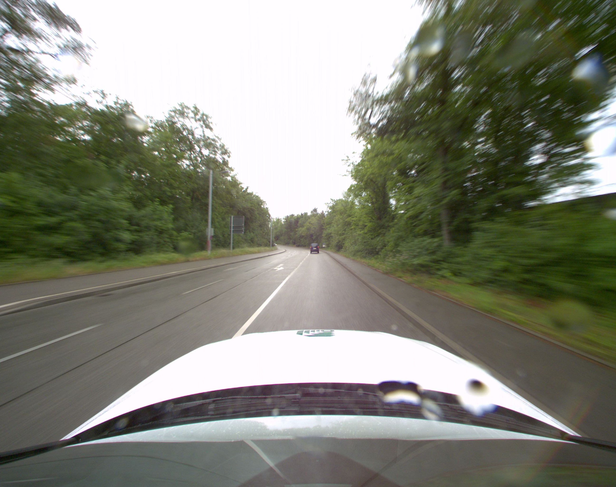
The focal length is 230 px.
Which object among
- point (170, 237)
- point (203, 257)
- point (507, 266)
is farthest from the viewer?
point (203, 257)

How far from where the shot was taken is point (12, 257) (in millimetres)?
9131

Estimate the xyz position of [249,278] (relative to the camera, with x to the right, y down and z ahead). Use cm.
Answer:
(-290, 168, 1069)

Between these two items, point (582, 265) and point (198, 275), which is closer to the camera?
point (582, 265)

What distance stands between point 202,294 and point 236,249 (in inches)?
1049

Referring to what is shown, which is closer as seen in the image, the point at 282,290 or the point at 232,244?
the point at 282,290

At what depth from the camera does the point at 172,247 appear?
2016cm

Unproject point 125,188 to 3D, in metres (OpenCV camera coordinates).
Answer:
(-12.84, -3.65, 15.86)

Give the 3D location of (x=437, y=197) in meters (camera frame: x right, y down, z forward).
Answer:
(4.60, -1.60, 8.48)

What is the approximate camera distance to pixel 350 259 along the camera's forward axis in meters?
22.0

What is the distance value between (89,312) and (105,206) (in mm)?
10532

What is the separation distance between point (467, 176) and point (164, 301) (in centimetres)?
999

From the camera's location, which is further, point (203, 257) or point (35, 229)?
point (203, 257)

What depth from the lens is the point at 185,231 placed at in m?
22.6

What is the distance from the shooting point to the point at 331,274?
11670mm

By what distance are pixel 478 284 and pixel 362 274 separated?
15.5 ft

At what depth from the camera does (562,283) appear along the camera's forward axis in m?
4.04

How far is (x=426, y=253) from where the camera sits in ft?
33.0

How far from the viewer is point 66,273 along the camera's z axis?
950 centimetres

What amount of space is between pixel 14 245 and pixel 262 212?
166 ft

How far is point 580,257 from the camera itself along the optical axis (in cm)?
448

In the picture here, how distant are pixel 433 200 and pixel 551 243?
416cm

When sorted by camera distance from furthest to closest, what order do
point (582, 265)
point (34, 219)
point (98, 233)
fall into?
point (98, 233), point (34, 219), point (582, 265)
